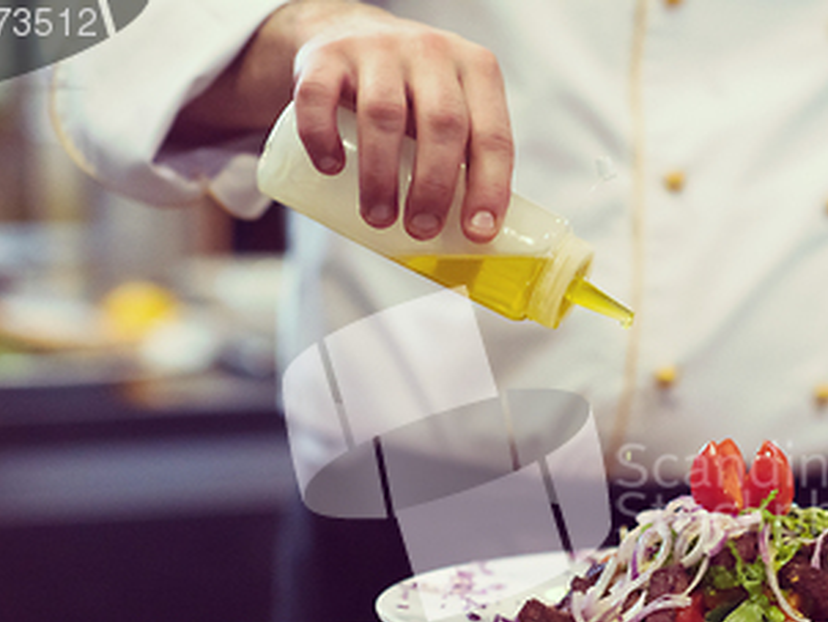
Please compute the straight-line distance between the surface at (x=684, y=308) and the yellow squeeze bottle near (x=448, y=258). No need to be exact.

0.4 m

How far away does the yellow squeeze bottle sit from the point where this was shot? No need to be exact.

0.9 m

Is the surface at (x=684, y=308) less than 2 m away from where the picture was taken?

Yes

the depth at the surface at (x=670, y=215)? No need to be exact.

1.3 m

